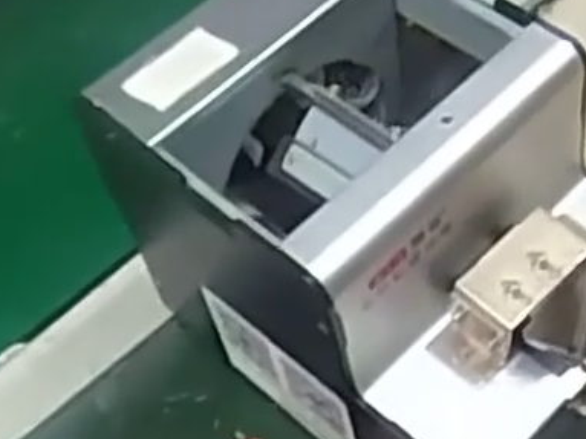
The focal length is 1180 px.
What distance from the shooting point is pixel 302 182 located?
404 mm

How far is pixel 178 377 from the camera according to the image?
1.627ft

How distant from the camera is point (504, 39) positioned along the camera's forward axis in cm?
40.4

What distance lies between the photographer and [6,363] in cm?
52.3

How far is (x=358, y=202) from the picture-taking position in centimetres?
36.0

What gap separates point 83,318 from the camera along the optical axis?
0.52 meters

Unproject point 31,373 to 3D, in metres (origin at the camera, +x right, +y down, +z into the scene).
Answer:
(-0.111, 0.066, 0.516)

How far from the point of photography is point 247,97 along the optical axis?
0.41 m

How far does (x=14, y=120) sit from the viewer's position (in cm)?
79.8

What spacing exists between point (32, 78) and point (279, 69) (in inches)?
16.44

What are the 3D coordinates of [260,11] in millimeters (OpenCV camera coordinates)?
(-11, -72, 410)

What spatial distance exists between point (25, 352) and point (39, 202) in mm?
329

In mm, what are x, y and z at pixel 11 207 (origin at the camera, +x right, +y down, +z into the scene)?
(-192, -8, 832)

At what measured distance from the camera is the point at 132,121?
0.39 m
